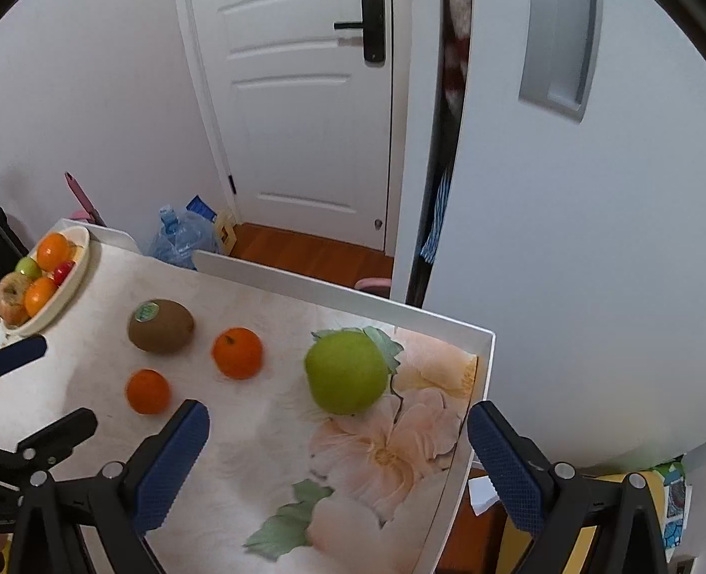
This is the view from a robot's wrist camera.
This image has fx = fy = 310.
**Question:** Which is the closer of the two, point (351,52) or point (215,509)?
A) point (351,52)
B) point (215,509)
**Answer:** B)

**Question:** Is point (270,77) nearer the camera than point (470,254), or is it the reverse?
A) point (270,77)
B) point (470,254)
**Answer:** B)

**Question:** which one is more distant point (396,556) or point (417,404)
A) point (396,556)
B) point (417,404)
**Answer:** B)

**Question:** 440mm — is point (332,358) closer than that to the camera?
A) No
B) Yes
**Answer:** B)

**Question:** Compute the norm of the vector from point (215,509) to point (417,404).
A) 277mm
B) 158mm
**Answer:** B)

